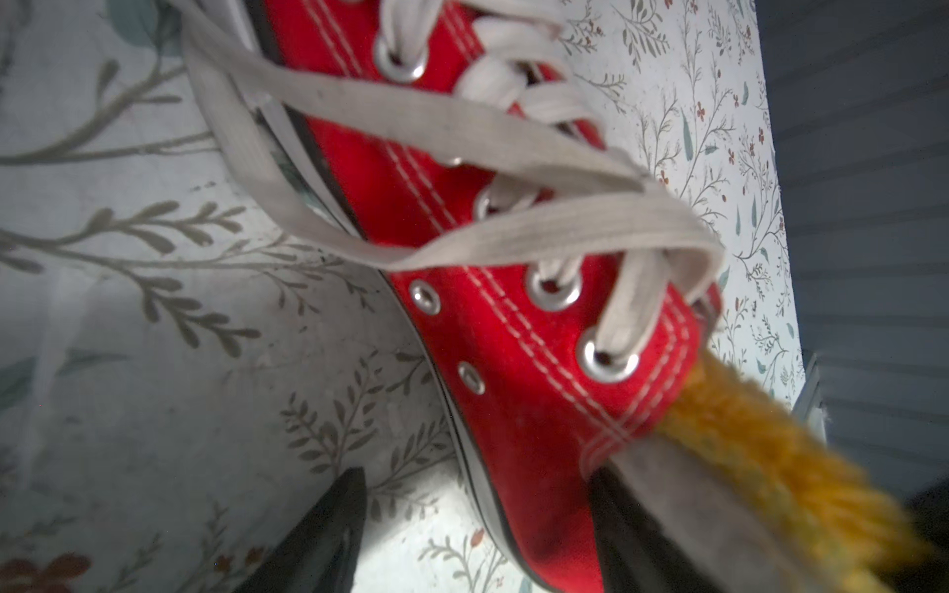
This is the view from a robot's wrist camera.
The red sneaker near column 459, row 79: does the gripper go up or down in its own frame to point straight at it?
up
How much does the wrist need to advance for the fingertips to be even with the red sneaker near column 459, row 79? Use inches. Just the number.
0.4
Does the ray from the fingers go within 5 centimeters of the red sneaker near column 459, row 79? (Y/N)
N
